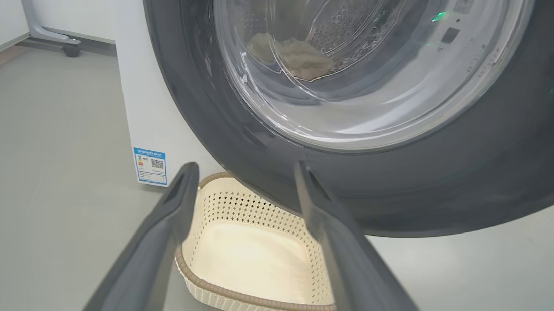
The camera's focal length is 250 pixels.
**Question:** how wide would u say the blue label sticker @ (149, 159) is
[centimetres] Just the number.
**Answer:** 5.5

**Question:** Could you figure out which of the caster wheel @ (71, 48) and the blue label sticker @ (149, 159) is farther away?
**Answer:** caster wheel

